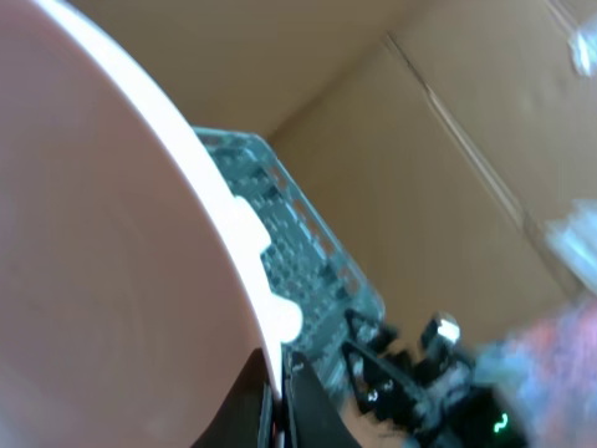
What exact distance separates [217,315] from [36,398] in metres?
0.079

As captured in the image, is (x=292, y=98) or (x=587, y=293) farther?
(x=292, y=98)

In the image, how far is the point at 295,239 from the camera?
3.009 feet

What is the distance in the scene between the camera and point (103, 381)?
12.1 centimetres

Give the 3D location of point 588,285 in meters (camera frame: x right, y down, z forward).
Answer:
(0.621, 0.132, 0.889)

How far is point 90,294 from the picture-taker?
0.113 metres

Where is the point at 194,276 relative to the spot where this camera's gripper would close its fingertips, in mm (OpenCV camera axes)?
(-20, -21, 5)

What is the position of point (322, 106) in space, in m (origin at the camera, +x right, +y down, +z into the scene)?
(0.066, -0.326, 1.127)

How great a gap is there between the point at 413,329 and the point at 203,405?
101.7 cm

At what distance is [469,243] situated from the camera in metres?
0.984

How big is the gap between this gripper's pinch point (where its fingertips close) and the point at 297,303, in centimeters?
68.7

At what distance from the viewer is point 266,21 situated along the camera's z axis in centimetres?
75.0

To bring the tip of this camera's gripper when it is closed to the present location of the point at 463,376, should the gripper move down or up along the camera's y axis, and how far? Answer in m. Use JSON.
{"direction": "down", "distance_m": 0.140}

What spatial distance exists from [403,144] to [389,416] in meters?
0.736

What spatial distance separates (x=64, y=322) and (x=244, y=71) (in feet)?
2.647

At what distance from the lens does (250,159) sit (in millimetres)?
931

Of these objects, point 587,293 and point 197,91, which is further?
point 587,293

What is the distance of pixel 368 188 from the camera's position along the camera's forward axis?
1.083 m

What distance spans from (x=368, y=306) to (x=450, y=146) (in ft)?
1.431

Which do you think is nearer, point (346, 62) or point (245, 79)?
point (245, 79)

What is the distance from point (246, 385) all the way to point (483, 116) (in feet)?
3.370

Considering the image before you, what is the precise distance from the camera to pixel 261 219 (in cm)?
86.0

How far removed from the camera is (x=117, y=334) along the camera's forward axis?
115 millimetres

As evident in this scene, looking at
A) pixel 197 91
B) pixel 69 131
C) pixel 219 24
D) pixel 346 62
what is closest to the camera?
pixel 69 131

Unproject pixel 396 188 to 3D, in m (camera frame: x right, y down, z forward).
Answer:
(0.249, -0.091, 1.052)

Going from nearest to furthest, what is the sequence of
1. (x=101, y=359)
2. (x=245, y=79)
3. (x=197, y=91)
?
(x=101, y=359) → (x=197, y=91) → (x=245, y=79)

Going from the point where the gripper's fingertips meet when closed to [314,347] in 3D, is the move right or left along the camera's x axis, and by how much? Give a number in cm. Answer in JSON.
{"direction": "right", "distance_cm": 3.3}
